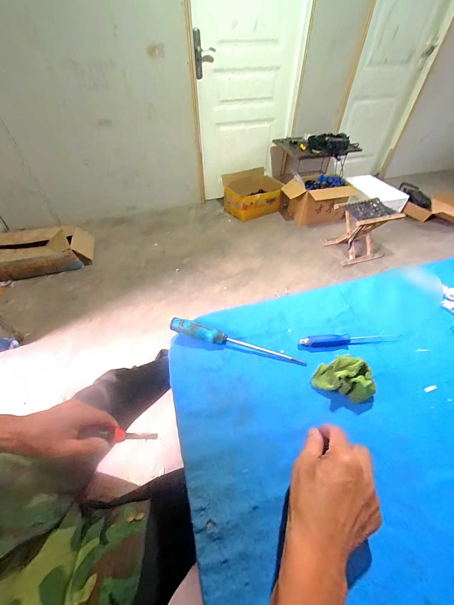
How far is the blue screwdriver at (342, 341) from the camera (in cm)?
44.6
